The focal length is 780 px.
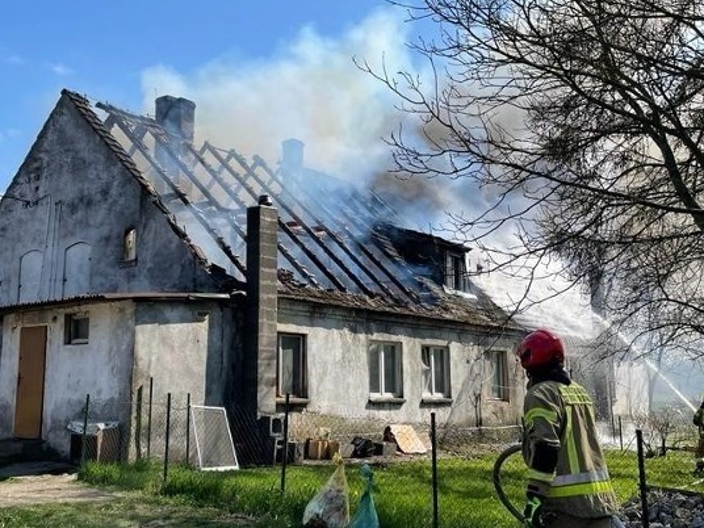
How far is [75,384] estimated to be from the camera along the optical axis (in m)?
14.6

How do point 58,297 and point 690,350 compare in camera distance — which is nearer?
point 690,350

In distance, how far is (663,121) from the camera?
9.54 m

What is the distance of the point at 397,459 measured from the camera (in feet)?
55.6

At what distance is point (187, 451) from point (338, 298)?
18.8 feet

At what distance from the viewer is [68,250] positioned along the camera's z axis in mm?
18700

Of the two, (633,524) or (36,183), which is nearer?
(633,524)

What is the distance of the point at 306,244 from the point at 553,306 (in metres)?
12.2

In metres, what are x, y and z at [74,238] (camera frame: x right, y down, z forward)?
(-6.71, -0.62, 18.54)

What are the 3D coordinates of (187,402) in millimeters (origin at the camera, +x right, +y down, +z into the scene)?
(-3019, 2527, 14208)

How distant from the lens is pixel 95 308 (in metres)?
14.5

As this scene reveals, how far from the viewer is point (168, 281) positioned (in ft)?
52.7

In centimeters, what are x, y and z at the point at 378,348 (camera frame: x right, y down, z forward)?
(64, 207, 1918)

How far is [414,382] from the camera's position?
65.6 ft

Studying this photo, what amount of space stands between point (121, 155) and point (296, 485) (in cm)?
997

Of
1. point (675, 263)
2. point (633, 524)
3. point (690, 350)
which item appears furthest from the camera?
point (690, 350)

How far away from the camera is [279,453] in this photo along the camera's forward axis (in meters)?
15.4

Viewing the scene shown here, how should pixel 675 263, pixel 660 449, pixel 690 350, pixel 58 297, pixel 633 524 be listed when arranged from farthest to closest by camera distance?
pixel 660 449 → pixel 58 297 → pixel 690 350 → pixel 675 263 → pixel 633 524

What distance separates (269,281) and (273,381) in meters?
2.01

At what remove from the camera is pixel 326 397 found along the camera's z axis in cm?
1734

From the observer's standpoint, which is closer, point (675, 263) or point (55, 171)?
point (675, 263)

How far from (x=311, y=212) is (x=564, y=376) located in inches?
680

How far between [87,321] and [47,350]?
1.29m
